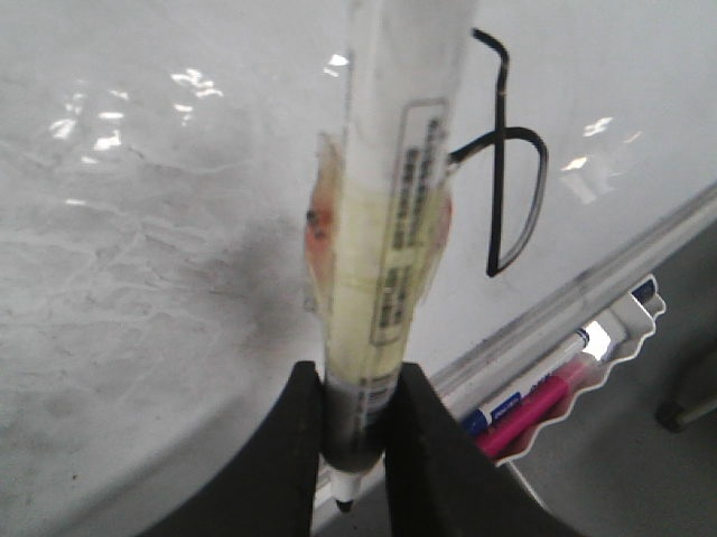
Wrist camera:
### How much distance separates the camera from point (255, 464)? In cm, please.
7.5 centimeters

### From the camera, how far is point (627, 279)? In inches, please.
9.6 inches

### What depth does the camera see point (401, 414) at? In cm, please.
9.4 centimeters

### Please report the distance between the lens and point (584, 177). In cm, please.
21.6 centimeters

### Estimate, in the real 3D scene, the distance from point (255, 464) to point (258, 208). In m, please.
0.076 meters

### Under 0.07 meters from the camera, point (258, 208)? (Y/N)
N

